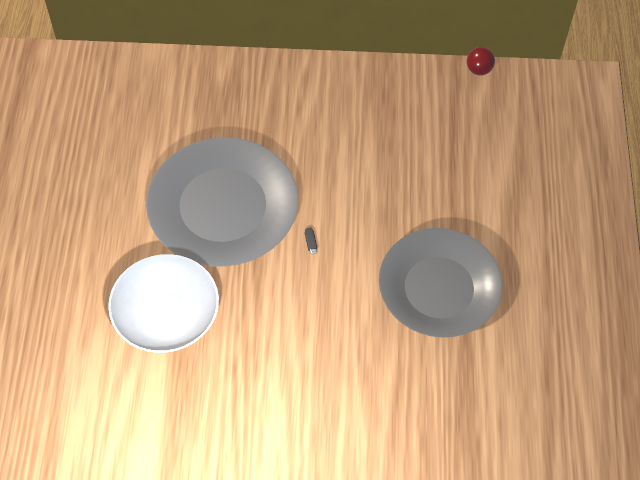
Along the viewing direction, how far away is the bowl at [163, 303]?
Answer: 1.55 metres.
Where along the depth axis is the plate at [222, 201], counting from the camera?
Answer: 1.63 metres.
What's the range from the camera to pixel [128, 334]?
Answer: 1.51 metres.
